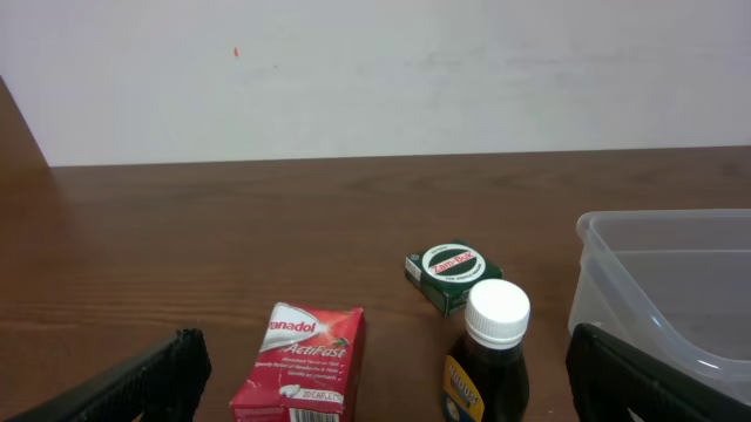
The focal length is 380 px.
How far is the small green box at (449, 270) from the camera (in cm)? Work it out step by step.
Actual span ~ 6.3 cm
Edge pixels: (422, 292), (476, 250)
Apparent span = sqrt((476 - 422)**2 + (292 - 250)**2) = 68 px
Distance = focal length * actual span / apparent span = 380 * 6.3 / 68 = 35.2 cm
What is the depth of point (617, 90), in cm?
55.9
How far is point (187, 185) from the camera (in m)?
0.571
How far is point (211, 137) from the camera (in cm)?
62.8
